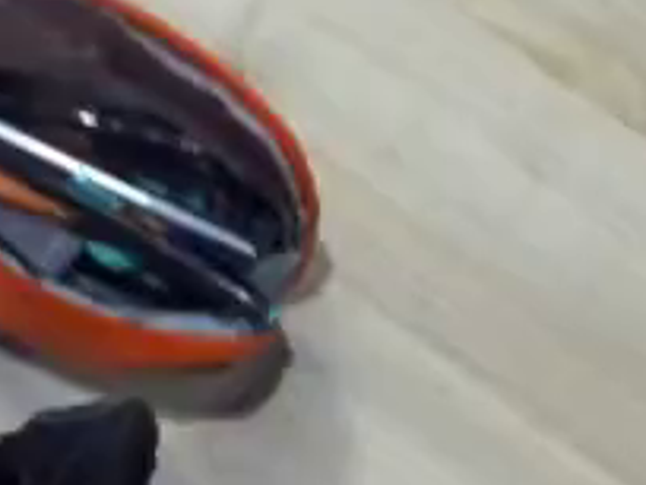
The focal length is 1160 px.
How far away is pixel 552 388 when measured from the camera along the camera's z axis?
0.467m

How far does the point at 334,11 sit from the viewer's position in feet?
1.725

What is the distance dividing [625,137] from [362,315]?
5.68 inches

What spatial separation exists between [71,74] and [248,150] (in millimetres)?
72

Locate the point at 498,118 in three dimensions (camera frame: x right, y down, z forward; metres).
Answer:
(0.078, -0.054, 0.511)

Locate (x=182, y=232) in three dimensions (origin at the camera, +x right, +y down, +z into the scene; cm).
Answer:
(-5.3, -0.3, 44.7)

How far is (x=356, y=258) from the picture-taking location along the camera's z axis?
484mm

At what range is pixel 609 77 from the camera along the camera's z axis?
52.1cm

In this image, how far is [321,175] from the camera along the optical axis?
0.497 metres

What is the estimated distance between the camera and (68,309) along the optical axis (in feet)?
1.262

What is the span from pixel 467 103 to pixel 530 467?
163mm

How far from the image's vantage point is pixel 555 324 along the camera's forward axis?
18.79 inches

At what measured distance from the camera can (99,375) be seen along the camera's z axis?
0.462 m

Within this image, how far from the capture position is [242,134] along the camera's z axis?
413 mm

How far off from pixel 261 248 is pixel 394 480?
105 mm

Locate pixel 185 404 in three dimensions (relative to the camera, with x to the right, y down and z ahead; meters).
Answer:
(-0.054, 0.064, 0.459)
